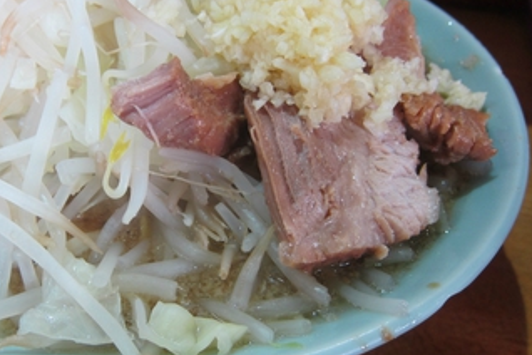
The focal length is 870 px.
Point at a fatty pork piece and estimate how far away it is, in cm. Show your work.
Position in the image: (338, 186)
Opposite edges: (255, 146), (425, 226)
Apparent size = √((425 - 255)² + (226 - 146)²) = 188 px
True size ≈ 5.4 cm
Depth = focal length · true size / apparent size = 870 · 5.4 / 188 = 25.0 cm
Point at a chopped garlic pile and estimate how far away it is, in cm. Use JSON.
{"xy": [296, 37], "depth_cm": 24.5}
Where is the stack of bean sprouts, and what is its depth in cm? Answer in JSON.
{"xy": [84, 154], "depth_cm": 27.4}
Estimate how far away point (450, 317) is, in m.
0.292
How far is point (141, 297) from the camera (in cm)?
26.0
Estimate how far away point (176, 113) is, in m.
0.247
